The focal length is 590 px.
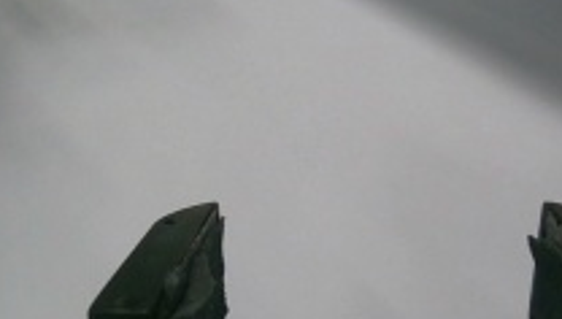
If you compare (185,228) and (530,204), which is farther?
(530,204)

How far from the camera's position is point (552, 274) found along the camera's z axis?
0.090 m

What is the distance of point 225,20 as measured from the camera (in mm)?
301

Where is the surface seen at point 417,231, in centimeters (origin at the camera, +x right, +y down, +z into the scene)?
(4.9, 2.5, 20.4)

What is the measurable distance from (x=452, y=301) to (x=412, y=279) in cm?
1.6

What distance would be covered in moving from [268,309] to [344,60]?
4.42 inches

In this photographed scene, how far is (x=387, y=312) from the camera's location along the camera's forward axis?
193mm

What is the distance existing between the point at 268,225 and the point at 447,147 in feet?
0.244

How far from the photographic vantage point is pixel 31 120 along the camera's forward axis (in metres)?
0.319

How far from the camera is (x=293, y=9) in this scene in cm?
28.7

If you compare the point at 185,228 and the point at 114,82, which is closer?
the point at 185,228

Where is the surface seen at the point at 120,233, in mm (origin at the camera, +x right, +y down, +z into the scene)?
(-68, 32, 256)

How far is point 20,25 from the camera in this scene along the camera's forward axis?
14.40 inches

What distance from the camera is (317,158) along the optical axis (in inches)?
9.34

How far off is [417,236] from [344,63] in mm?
90

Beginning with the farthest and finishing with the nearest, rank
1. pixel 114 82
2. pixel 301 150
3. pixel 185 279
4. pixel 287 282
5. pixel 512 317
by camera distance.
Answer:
pixel 114 82
pixel 301 150
pixel 287 282
pixel 512 317
pixel 185 279

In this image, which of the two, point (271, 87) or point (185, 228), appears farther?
point (271, 87)

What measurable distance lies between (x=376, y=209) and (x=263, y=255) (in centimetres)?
4.7

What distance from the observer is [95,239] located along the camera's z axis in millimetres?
261

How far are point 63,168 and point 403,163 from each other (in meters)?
0.166

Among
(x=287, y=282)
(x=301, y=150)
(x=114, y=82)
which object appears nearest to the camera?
(x=287, y=282)

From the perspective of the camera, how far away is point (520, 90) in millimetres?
217

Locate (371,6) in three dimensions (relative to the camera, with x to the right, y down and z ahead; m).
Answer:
(0.041, -0.068, 0.268)
